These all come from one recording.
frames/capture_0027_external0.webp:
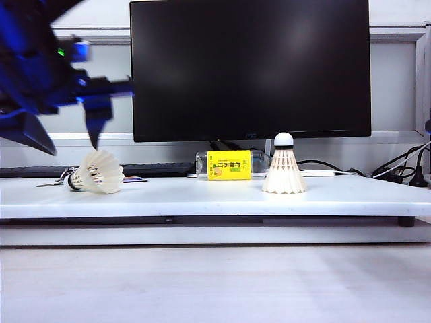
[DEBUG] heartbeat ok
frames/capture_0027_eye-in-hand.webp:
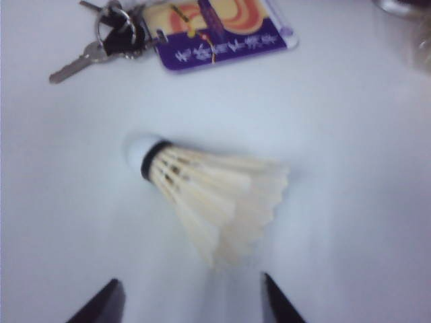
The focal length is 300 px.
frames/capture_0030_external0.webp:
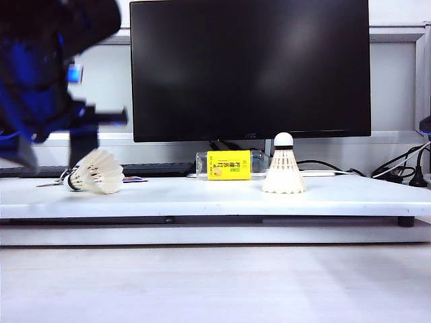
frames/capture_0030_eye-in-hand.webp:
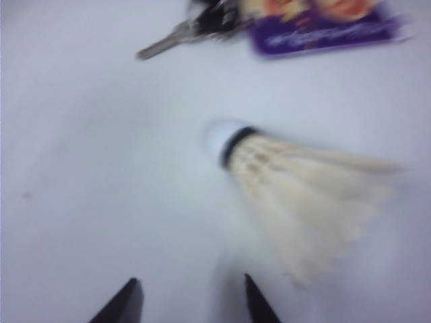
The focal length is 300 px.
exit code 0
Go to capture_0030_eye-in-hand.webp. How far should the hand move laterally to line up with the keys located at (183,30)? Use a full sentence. Laterally, the keys located at (183,30) lie away from the gripper tips by 0.018 metres to the left.
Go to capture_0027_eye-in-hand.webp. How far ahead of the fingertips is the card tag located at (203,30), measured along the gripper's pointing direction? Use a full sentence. The fingertips would come level with the card tag located at (203,30) after a forward move of 0.188 metres.
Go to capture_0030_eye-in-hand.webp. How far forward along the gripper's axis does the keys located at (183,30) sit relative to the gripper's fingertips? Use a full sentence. Along the tool axis, the keys located at (183,30) sit beyond the tool tip by 0.161 metres.
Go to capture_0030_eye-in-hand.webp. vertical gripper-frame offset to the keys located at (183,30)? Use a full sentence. In the wrist camera image, the vertical offset of the keys located at (183,30) from the gripper's pointing line is 0.057 metres up.
